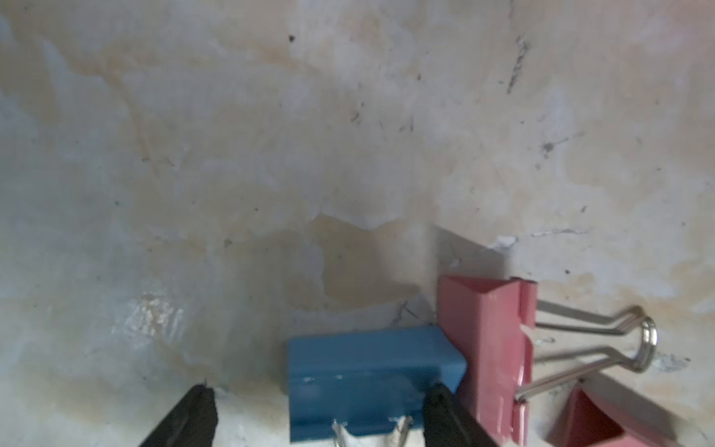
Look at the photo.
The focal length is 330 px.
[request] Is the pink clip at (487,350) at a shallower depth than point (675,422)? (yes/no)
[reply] Yes.
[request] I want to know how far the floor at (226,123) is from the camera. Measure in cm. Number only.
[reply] 9.6
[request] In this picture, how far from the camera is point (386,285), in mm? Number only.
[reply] 111
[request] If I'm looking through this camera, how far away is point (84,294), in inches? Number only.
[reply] 3.7
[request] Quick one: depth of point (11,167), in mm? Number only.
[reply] 86
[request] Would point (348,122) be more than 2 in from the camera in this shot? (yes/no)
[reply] Yes.
